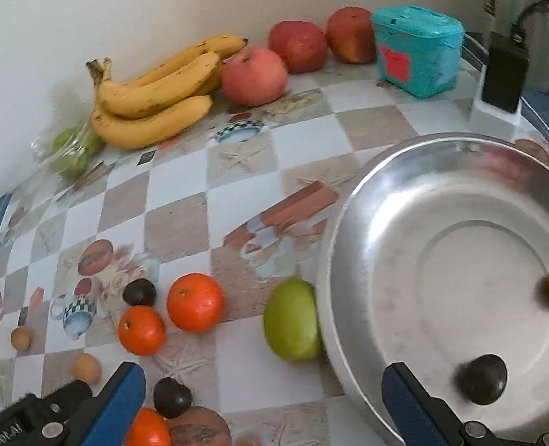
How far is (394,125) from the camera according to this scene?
270 mm

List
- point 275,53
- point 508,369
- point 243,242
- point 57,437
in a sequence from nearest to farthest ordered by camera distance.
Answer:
1. point 57,437
2. point 508,369
3. point 243,242
4. point 275,53

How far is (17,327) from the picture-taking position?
0.855 feet

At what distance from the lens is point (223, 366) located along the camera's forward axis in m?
0.186

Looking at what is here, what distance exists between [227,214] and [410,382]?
198 millimetres

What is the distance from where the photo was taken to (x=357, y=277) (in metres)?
0.188

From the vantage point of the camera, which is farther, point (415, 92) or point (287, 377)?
point (415, 92)

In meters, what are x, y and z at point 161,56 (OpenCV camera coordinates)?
(-0.163, -0.258, 0.397)

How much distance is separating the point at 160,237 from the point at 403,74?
293mm

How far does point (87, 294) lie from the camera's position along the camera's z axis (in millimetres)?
253

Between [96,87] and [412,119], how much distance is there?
387mm

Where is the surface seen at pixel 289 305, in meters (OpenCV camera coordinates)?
(0.008, 0.045, 0.163)

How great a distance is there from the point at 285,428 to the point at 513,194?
24.3 cm

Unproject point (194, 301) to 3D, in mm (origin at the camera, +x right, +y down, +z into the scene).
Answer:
(-50, 48, 184)

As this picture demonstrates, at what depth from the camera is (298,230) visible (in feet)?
0.753

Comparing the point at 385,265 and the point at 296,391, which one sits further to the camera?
the point at 385,265

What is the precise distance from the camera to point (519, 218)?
188mm

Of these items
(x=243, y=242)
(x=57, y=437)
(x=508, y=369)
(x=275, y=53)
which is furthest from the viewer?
(x=275, y=53)

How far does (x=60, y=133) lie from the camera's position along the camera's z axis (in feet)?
1.401

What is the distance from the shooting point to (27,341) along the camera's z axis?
0.235 metres

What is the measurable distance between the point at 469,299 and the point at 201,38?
1.476 ft

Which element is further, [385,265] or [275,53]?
[275,53]

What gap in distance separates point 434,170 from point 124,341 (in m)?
0.261
